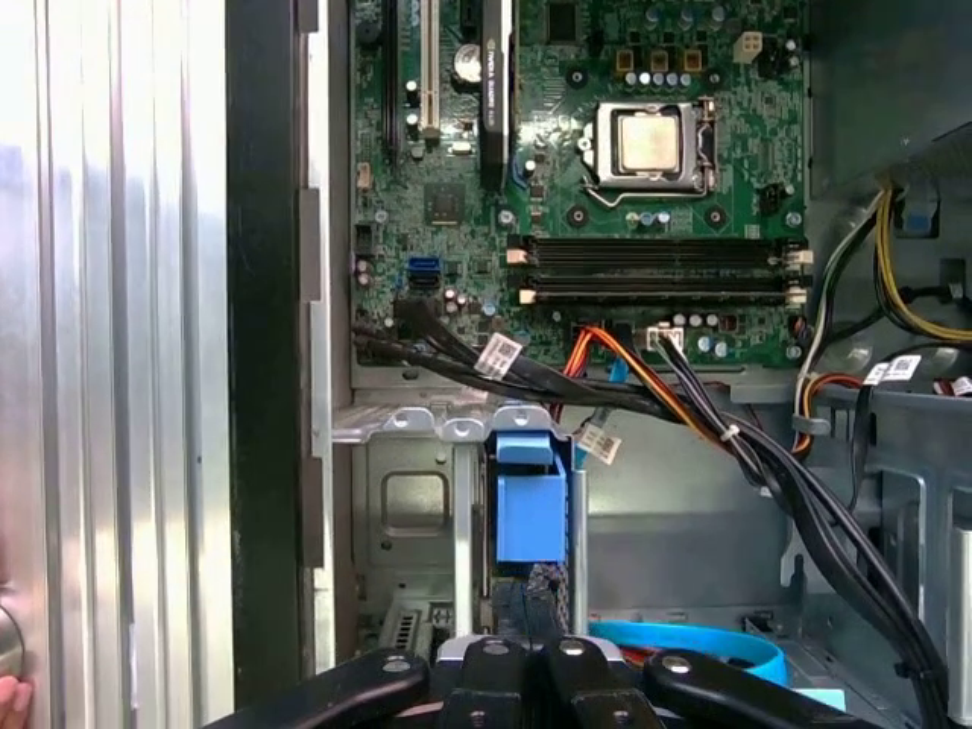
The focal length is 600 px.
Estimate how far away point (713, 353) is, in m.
0.33
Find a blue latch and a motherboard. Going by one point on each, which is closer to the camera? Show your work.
Blue latch: pixel (532, 500), depth ≈ 18.4 cm
Motherboard: pixel (574, 163), depth ≈ 32.2 cm
Comparison: 18.4 < 32.2
Closer: blue latch
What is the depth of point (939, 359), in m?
0.34
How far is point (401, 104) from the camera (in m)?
0.32
